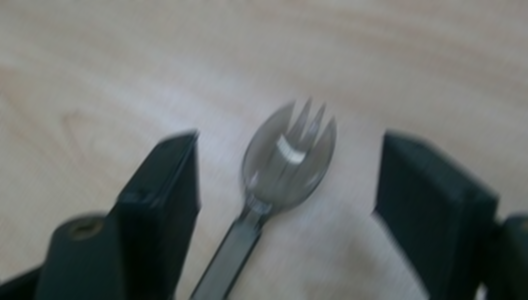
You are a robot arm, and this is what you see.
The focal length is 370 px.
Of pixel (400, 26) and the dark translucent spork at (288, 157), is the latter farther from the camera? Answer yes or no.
No

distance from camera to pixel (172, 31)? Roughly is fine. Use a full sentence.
The camera depth at pixel (172, 31) is 18 centimetres.

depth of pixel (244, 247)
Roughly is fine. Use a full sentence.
In this image, the depth of pixel (244, 247) is roughly 13 centimetres.

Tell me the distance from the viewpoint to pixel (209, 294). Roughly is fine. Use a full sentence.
The distance between the camera and pixel (209, 294) comes out to 13 centimetres.

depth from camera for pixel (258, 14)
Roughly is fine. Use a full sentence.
The camera sees pixel (258, 14) at a depth of 18 centimetres.

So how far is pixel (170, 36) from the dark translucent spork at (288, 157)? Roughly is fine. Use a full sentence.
From pixel (170, 36) to the dark translucent spork at (288, 157) it is 9 centimetres.

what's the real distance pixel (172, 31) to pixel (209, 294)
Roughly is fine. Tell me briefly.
Straight-line distance, pixel (172, 31) to pixel (209, 294): 12 centimetres.

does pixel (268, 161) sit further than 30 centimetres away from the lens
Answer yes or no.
No

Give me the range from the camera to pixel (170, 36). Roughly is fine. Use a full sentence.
From the viewpoint of this photo, pixel (170, 36) is 18 centimetres away.

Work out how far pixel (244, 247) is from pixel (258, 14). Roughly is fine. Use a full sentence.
The straight-line distance between pixel (244, 247) and pixel (258, 14) is 11 centimetres.

